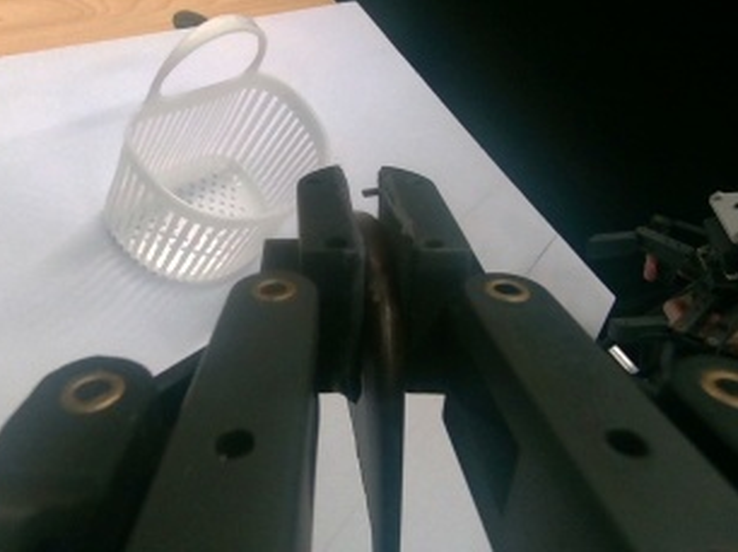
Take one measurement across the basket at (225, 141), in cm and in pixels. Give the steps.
True size ≈ 15.2 cm
Edge pixels: (141, 264), (269, 77)
Size in pixels = √((269 - 141)² + (264 - 77)²) = 227 px
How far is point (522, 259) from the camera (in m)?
0.582
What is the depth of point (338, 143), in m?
0.513
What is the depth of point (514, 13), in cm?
65.4
